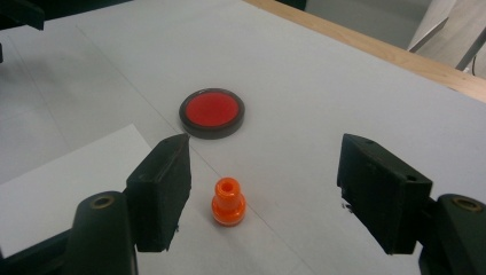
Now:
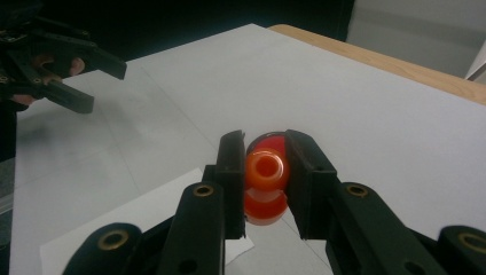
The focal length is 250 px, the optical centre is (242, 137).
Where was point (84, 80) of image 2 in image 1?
[5, 37]
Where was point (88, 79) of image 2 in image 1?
[11, 36]
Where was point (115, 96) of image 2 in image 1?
[44, 55]
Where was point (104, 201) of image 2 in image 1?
[31, 159]
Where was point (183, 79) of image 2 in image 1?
[122, 39]
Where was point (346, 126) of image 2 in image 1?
[279, 84]
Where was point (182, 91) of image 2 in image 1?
[120, 50]
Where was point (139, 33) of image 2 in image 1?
out of view
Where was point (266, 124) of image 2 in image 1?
[204, 82]
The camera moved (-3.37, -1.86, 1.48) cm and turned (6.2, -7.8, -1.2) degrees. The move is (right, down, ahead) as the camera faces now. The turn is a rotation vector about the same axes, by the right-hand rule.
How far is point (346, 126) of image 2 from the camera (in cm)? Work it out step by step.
In image 1: (279, 84)
Lens distortion: small
Without the rotation = (279, 84) rotated by (-6.2, 7.8, 1.2) degrees = (315, 112)
Shift in x = 315 - 346 = -31 px
Pixels from centre = 315 - 242 = 73 px
Depth = (focal length * move right - pixels from centre * move ahead) / shift = (250 * (-3.37) - 73 * 1.48) / (-31) = (-842.5 - 108.04) / (-31) = -950.54 / (-31) = 30.7 cm
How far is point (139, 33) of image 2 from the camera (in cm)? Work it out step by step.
In image 1: out of view, so can't triangulate
Depth by eye ≈ 59.1 cm
